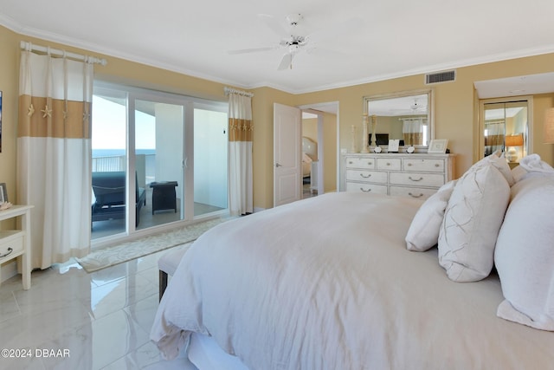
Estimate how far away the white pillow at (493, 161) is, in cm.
121.8
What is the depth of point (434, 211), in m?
1.17
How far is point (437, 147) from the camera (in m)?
4.02
